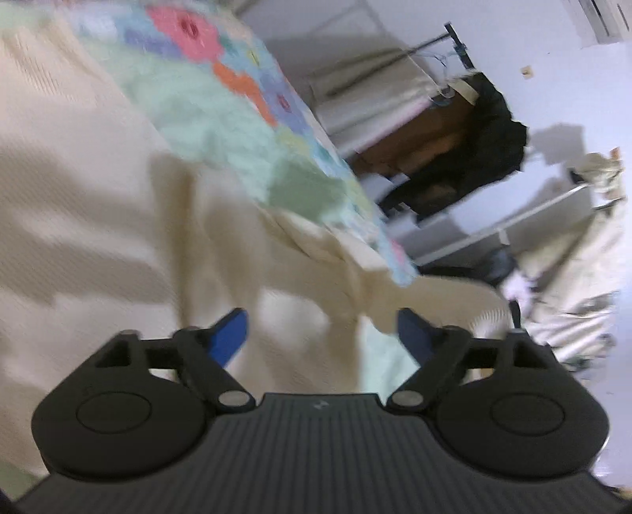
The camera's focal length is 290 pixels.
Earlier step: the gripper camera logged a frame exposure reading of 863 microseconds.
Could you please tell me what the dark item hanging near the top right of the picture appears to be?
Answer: A dark jacket or coat
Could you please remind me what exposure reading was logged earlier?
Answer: 863 microseconds
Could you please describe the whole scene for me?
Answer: A black gripper with blue pads on its fingers is at the bottom of the view, in front of crumpled beige fabric lying on a pale green cover with a colourful floral pattern. In the background, clothes hang against a white wall, and more pale fabric is draped on the right.
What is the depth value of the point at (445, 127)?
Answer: around 36.4 in
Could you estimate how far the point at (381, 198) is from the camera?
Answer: around 43.8 in
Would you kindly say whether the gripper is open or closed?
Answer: Open
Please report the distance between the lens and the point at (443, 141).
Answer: around 37.0 in
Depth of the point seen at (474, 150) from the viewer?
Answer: around 35.3 in
